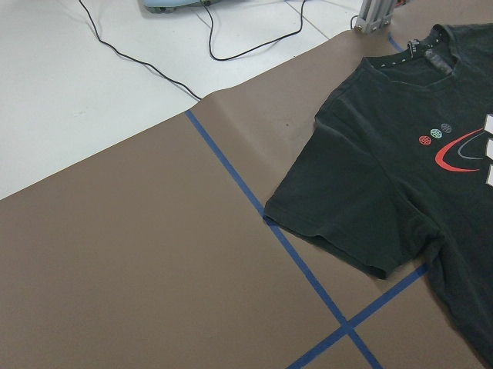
1. Tell me if the sleeve located at 336,199 would slide into a 32 cm opening without touching the sides.
[1] Yes
[2] No
[1]
2. Find the depth of the sleeve located at 336,199.
[1] 193.5 cm
[2] 50.5 cm
[3] 98.8 cm
[2]
